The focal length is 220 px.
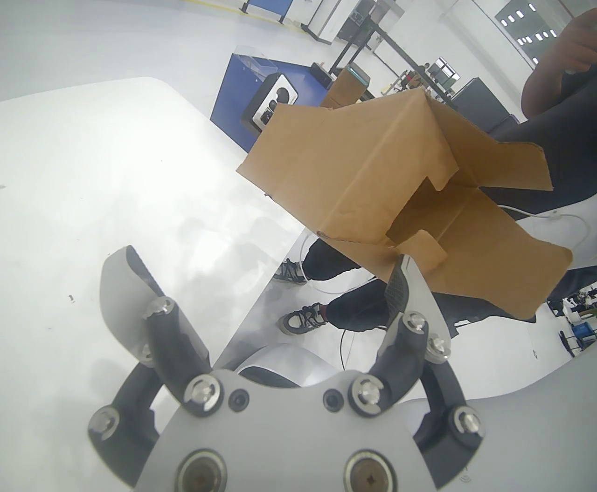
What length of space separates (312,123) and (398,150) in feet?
0.257

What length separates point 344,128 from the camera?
12.7cm

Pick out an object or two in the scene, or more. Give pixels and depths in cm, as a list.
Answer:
- carton (373,186): 10.8 cm
- bare counter (93,162): 38.7 cm

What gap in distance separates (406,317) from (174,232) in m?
0.415

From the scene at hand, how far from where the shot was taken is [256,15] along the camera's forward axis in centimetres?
382.7

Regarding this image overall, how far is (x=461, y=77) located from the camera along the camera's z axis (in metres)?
5.231

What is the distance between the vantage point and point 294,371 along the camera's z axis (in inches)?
29.03

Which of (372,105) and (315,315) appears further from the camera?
(315,315)

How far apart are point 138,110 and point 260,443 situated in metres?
0.680

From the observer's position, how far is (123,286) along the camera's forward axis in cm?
7.2

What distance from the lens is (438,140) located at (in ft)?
0.366

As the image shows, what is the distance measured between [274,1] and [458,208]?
18.244 ft

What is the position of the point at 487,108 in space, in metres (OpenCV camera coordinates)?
(2.894, -2.015, 3.038)

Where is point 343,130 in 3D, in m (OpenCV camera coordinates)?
(0.031, -0.067, 0.128)

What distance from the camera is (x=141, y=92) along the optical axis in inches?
21.06

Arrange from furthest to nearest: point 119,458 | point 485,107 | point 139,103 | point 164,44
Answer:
point 485,107
point 164,44
point 139,103
point 119,458

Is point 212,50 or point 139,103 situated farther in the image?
point 212,50

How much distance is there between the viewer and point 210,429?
50 millimetres
